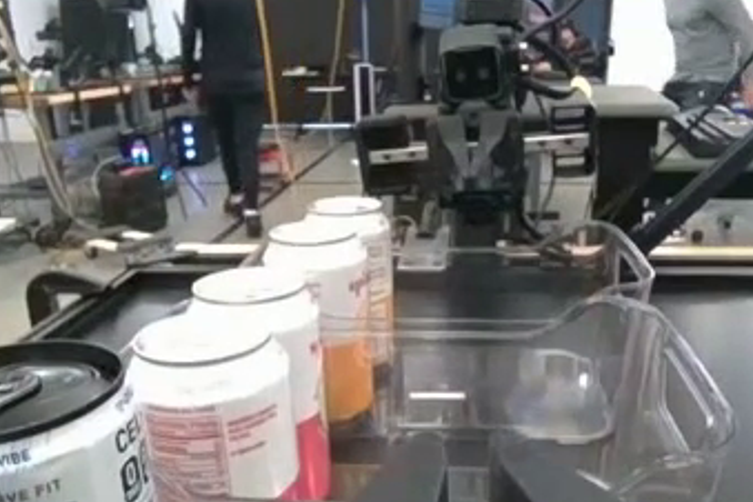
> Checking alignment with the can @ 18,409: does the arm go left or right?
left
